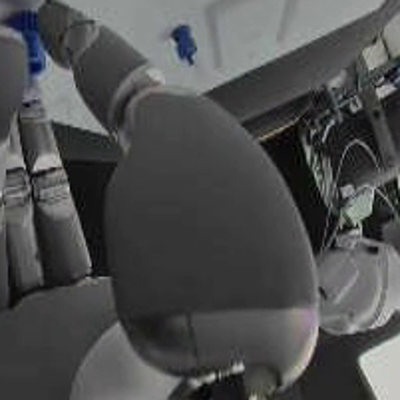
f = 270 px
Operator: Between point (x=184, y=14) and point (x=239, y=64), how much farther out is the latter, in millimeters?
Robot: 111 mm
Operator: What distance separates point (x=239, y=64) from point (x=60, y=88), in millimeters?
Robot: 176 mm
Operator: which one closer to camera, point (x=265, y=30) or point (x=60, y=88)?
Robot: point (x=60, y=88)
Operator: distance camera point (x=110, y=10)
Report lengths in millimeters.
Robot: 117 mm
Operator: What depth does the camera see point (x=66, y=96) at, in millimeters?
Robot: 183 mm
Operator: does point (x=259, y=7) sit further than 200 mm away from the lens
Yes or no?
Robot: no
